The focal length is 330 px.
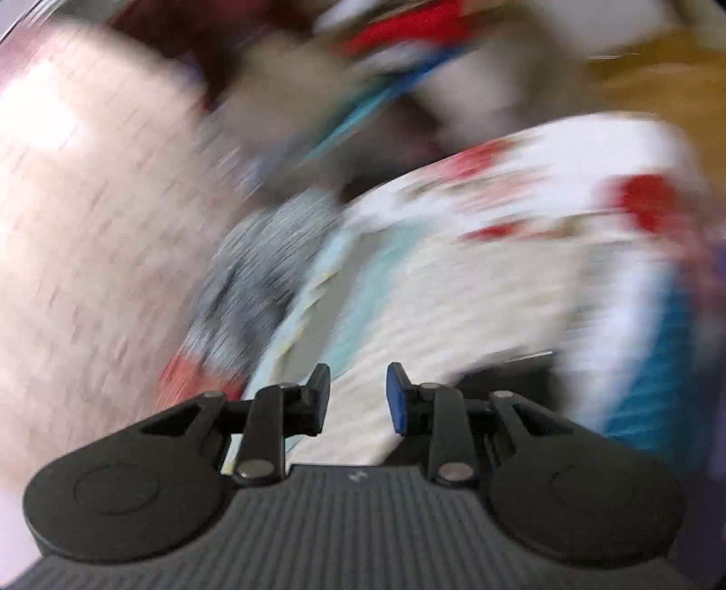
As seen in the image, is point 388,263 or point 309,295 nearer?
point 388,263

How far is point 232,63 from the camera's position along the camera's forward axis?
0.497 metres

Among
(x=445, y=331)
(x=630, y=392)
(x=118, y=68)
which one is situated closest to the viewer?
(x=630, y=392)

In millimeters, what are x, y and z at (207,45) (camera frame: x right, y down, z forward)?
(-269, -447, 450)

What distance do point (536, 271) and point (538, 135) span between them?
25.2cm

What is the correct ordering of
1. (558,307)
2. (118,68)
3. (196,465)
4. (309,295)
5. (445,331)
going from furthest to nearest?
1. (118,68)
2. (309,295)
3. (445,331)
4. (558,307)
5. (196,465)

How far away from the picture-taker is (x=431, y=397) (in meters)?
0.094

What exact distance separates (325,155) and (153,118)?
99.1 centimetres

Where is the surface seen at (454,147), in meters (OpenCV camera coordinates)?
(0.191, -0.276, 0.590)

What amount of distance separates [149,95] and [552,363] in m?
1.679

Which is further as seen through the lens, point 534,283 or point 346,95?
point 346,95

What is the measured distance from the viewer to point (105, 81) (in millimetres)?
1004

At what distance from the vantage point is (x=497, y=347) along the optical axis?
0.291m

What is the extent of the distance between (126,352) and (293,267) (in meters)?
0.994

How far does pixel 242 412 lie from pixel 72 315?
158.0cm

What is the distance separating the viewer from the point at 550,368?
23.4cm

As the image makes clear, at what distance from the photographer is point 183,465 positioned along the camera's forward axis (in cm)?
5.2

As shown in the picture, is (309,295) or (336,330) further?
(309,295)

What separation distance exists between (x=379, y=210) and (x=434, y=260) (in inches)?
11.52

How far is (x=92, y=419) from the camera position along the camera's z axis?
1.147 m

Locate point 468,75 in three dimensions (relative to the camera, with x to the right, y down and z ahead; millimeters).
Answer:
(166, -314, 400)

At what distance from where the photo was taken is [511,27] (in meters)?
0.338

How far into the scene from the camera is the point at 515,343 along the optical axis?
27.6 cm
